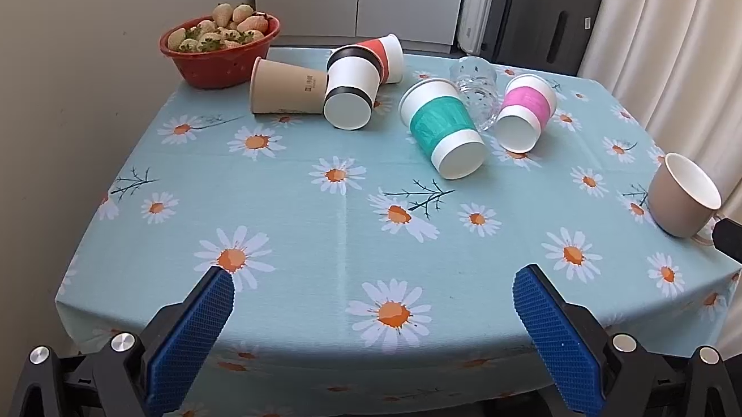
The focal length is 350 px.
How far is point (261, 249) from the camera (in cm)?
27.5
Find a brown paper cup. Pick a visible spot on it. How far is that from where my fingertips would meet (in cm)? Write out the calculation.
Where the fingertips would meet: at (375, 263), depth ≈ 13.1 cm
Brown paper cup: at (281, 89), depth ≈ 38.7 cm
Ahead = object depth - fingertip depth = 38.7 - 13.1 = 25.6 cm
Right of the fingertips ≈ -10.9 cm
Down from the fingertips ≈ -13.1 cm
Total distance = √(ahead² + right² + down²) = √(25.6² + (-10.9)² + (-13.1)²) = 30.8 cm
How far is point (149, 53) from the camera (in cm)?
74.1
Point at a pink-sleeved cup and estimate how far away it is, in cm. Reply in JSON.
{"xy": [530, 101], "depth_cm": 39.1}
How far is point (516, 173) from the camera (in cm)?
38.1
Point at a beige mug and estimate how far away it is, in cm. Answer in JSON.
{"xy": [671, 206], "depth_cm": 29.9}
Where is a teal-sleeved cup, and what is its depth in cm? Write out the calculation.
Position in the image: (432, 109)
Edges: (418, 82), (465, 175)
Size in the image = √((465 - 418)² + (175 - 82)²) = 104 px
Actual size ≈ 11.2 cm
Depth = focal length · actual size / size in the image = 350 · 11.2 / 104 = 37.7 cm
